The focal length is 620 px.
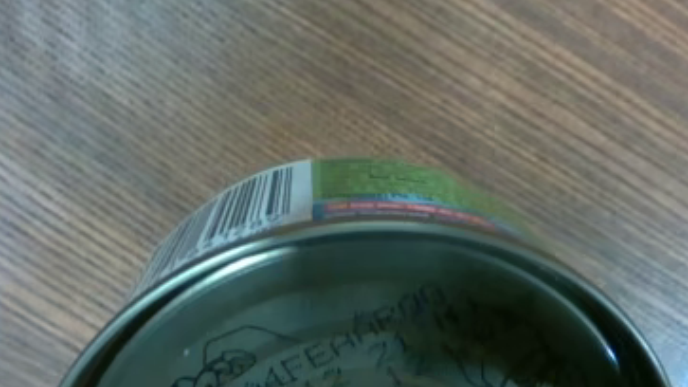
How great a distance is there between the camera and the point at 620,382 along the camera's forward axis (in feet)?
0.237

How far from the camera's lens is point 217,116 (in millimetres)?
164

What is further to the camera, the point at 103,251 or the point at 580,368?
the point at 103,251

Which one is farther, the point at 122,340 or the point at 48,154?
the point at 48,154

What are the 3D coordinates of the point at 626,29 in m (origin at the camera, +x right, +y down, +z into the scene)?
(0.076, -0.044, 0.162)

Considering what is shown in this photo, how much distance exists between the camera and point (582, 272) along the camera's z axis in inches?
6.79

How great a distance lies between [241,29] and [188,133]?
1.20 inches

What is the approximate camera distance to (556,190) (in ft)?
0.553

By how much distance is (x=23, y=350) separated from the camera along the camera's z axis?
0.571ft

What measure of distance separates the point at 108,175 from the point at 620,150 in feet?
0.457

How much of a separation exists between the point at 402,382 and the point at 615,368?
0.026m

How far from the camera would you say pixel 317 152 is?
0.166 meters

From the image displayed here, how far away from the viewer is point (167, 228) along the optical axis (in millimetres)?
169

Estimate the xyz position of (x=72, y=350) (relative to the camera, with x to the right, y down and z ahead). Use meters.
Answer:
(-0.075, 0.044, 0.174)

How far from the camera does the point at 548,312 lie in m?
0.071

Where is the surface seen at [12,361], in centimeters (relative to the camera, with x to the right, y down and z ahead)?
(-9.2, 4.7, 17.5)

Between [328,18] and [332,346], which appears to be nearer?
[332,346]

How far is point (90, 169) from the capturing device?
166mm

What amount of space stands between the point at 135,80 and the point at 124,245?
0.044 meters

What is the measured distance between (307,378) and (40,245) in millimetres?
125

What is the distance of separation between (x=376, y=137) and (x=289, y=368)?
101 millimetres
